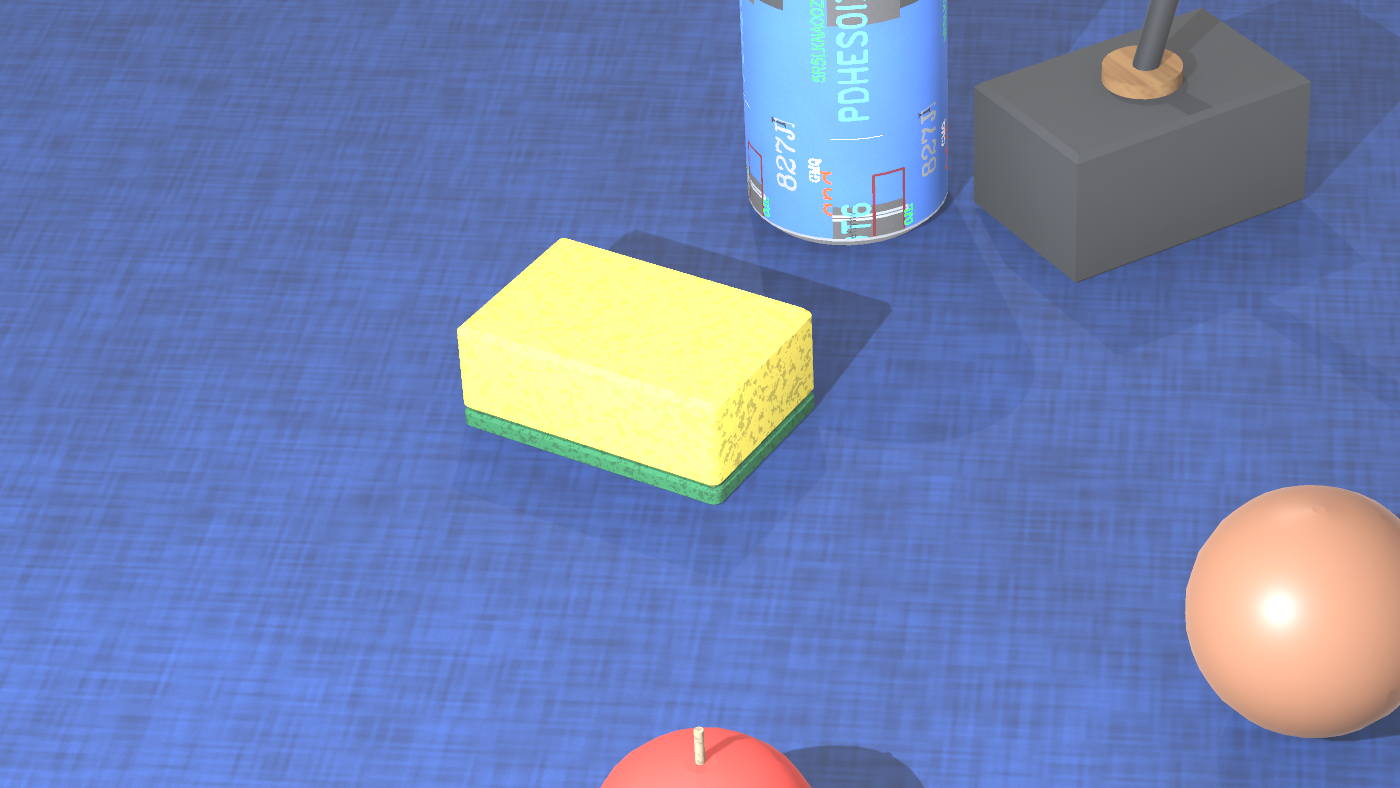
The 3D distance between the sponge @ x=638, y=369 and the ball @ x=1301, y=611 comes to 22.6 centimeters.
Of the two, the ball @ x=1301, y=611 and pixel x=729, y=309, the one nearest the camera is the ball @ x=1301, y=611.
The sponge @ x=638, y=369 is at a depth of 106.7 centimeters.
